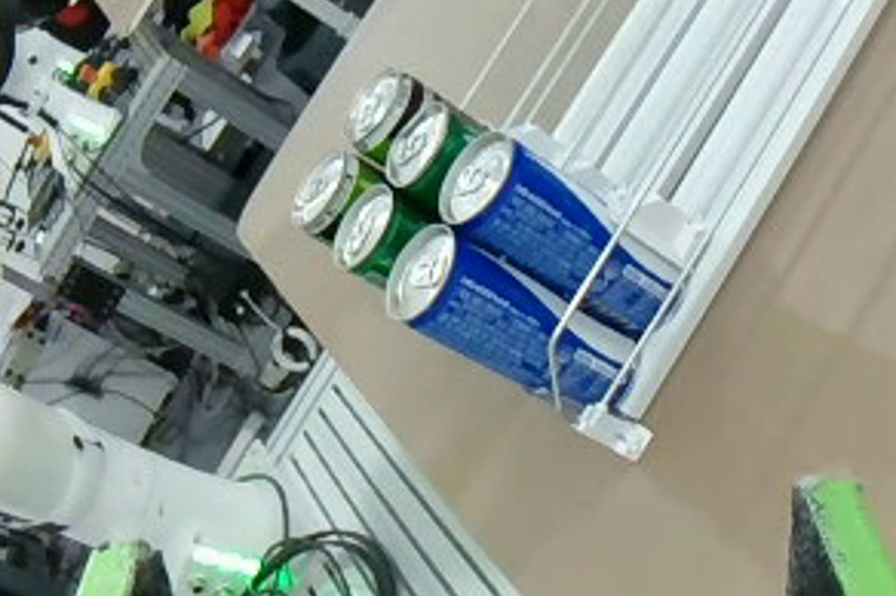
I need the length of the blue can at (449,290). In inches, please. ~5.1 inches
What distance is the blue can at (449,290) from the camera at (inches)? ~20.4 inches
